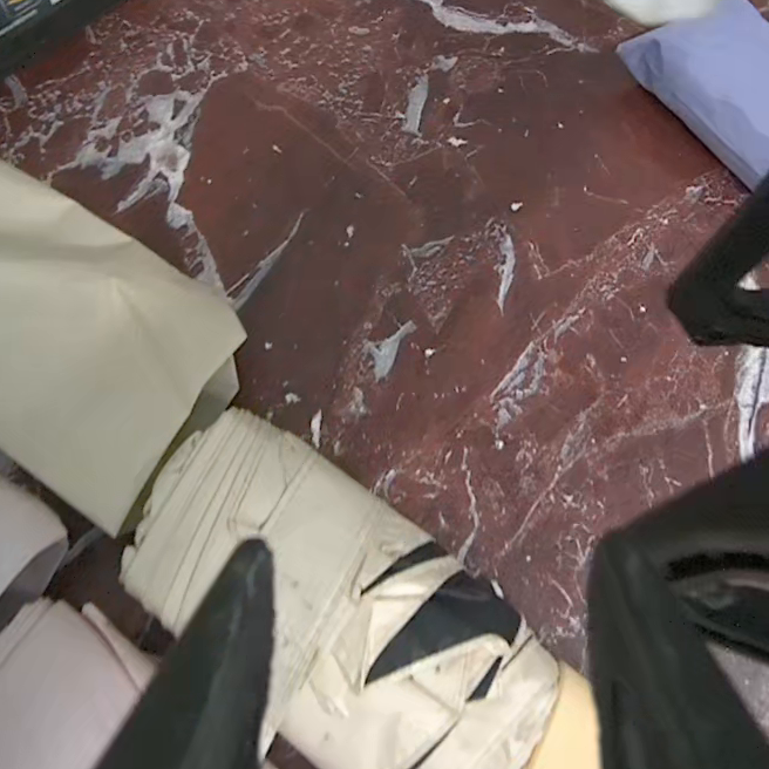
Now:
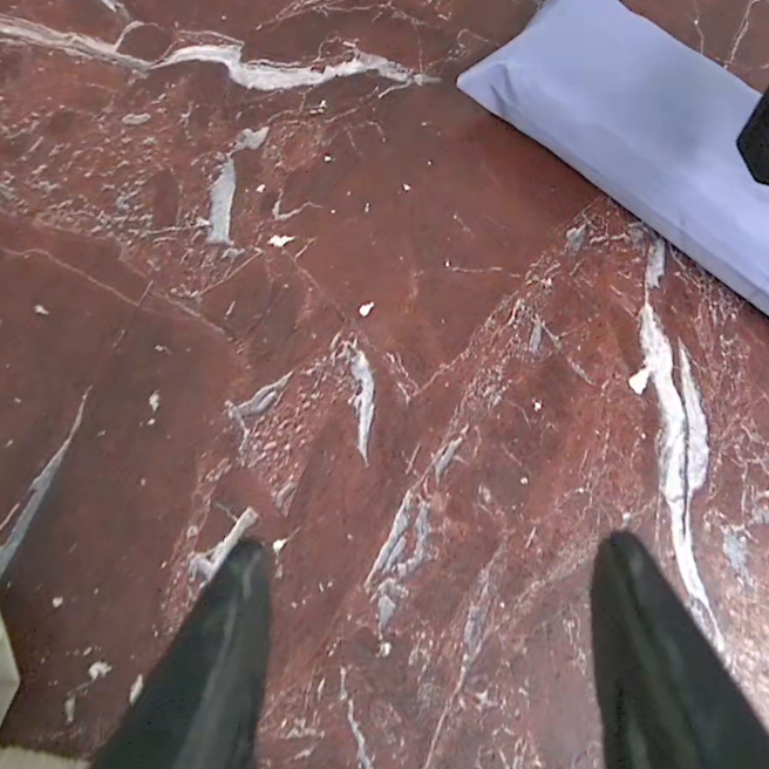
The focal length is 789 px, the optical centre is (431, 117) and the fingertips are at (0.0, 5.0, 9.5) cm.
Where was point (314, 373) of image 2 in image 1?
[470, 241]
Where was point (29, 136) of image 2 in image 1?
[280, 26]
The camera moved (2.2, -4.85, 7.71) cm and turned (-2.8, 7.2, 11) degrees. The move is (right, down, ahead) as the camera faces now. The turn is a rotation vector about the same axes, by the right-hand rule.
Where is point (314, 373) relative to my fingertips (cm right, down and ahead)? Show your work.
Match in image 1: (470, 241)
Lens distortion: small
Corrected for the turn = (470, 241) rotated by (2.8, -7.2, -11) degrees = (391, 202)
Disparity in y = 202 - 373 = -171 px
Pixels from centre = 202 - 117 = 85 px
Depth = (focal length * move down - pixels from centre * move ahead) / disparity = (789 * (-4.85) - 85 * 7.71) / (-171) = (-3826.65 - 655.35) / (-171) = -4482 / (-171) = 26.2 cm
Right of the camera ≈ -3.9 cm
Down from the camera ≈ 8.0 cm
From the fingertips = (right, down, depth) - fingertips = (-3.9, 8.0, 26.2) - (0.0, 5.0, 9.5) = (-3.9, 3.0, 16.7) cm
Between the fingers? no
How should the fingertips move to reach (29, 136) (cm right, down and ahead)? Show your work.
Match in image 1: (280, 26)
Lens distortion: small
Corrected for the turn = (280, 26) rotated by (2.8, -7.2, -11) degrees = (154, 25)
Disparity in x = 154 - 29 = 125 px
Pixels from centre = 154 - 431 = -277 px
Depth = (focal length * move right - pixels from centre * move ahead) / disparity = (789 * 2.2 - (-277) * 7.71) / 125 = (1735.8 - (-2135.67)) / 125 = 3871.47 / 125 = 31.0 cm
Right of the camera = (x - centre x) * depth / focal length = (29 - 431) * 31.0 / 789 = -15.8 cm
Down from the camera = (y - centre y) * depth / focal length = (136 - 117) * 31.0 / 789 = 0.7 cm
From the fingertips = (right, down, depth) - fingertips = (-15.8, 0.7, 31.0) - (0.0, 5.0, 9.5) = (-15.8, -4.3, 21.5) cm
Between the fingers? no
